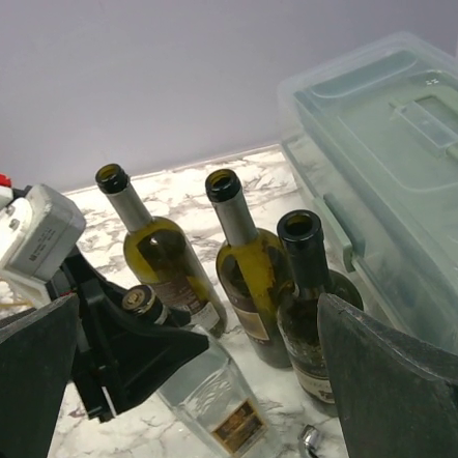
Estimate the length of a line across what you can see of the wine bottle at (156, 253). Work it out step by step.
Physical size ~ 7.1 cm
Edge pixels: (131, 271), (185, 235)
Size in pixels = sqrt((185 - 131)**2 + (271 - 235)**2) = 65 px
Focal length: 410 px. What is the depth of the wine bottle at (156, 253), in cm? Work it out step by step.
Distance = focal length * physical size / size in pixels = 410 * 7.1 / 65 = 44.8 cm
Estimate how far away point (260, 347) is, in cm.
48.2
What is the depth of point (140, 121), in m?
0.80
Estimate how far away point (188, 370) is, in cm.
30.6
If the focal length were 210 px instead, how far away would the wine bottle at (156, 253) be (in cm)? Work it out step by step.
Distance = focal length * physical size / size in pixels = 210 * 7.1 / 65 = 22.9 cm
